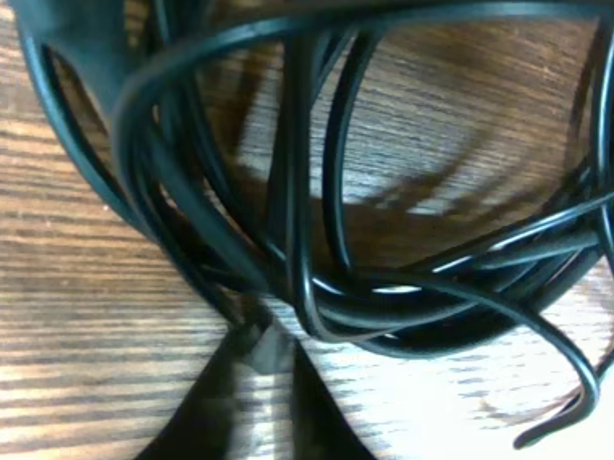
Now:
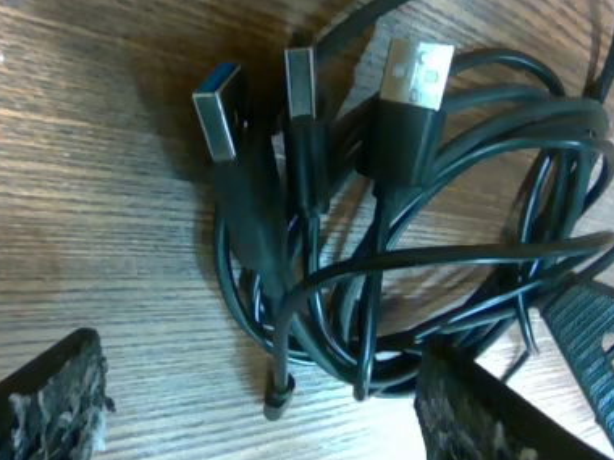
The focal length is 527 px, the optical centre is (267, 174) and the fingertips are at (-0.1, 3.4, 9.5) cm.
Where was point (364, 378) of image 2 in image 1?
[302, 291]
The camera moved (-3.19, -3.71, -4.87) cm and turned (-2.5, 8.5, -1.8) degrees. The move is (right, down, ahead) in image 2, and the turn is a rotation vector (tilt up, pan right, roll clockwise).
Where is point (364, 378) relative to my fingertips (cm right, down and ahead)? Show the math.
Match in image 1: (302, 291)
Lens distortion: small
Without the rotation = (302, 291) rotated by (2.5, -8.5, 1.8) degrees = (220, 267)
Disparity in x = 220 − 364 = -144 px
Pixels from centre = 220 − 267 = -47 px
Depth = (focal length × move right − pixels from centre × move ahead) ÷ disparity = (527 × (-3.19) − (-47) × (-4.87)) ÷ (-144) = (-1681.13 − 228.89) ÷ (-144) = -1910.02 ÷ (-144) = 13.3 cm
Right of the camera = (x − centre x) × depth ÷ focal length = (364 − 267) × 13.3 ÷ 527 = 2.4 cm
Down from the camera = (y − centre y) × depth ÷ focal length = (378 − 174) × 13.3 ÷ 527 = 5.1 cm
Offset = (right, down, depth) − fingertips = (2.4, 5.1, 13.3) − (-0.1, 3.4, 9.5) = (2.5, 1.7, 3.8) cm
Is that point where the fingertips would close? no
